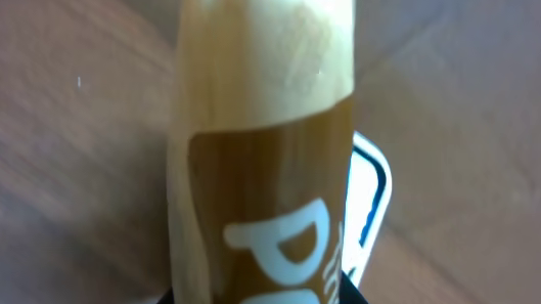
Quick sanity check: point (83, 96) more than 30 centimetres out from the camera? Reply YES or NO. NO
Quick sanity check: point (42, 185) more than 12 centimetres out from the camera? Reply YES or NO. YES
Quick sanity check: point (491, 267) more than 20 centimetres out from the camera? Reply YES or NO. YES
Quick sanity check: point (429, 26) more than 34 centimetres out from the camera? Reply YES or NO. NO
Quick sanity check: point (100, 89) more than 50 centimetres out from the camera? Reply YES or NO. NO
